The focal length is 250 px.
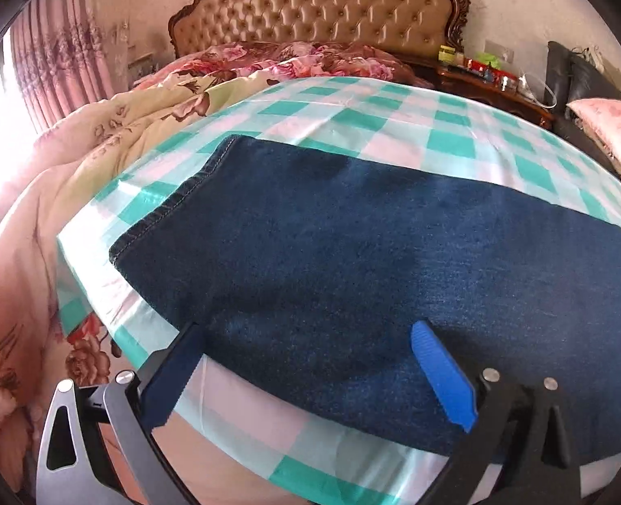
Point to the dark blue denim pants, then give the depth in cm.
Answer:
[350,246], 13.8 cm

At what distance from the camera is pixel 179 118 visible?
15.11 inches

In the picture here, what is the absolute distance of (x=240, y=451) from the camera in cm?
7.8

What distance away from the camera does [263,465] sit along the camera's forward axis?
74mm

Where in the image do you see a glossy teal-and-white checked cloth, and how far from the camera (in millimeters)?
(350,107), 300 millimeters

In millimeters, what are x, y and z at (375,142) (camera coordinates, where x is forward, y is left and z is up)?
(233, -67, 113)

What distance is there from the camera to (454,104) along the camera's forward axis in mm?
342

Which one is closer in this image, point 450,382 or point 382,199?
point 450,382

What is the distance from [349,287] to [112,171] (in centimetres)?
43.7

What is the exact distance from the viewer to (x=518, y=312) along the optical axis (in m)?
0.10

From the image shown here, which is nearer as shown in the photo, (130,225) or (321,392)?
(321,392)

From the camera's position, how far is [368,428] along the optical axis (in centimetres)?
8.1

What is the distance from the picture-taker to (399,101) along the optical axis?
33.8 centimetres

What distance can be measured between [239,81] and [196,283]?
558 mm

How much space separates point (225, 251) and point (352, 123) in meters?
0.22

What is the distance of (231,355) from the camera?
102 millimetres

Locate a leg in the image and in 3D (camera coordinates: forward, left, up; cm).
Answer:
(172, 205), at (14.6, 9.2, 3.1)

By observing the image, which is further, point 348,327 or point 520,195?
point 520,195

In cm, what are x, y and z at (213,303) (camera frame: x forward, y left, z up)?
(11.5, 4.8, -2.5)
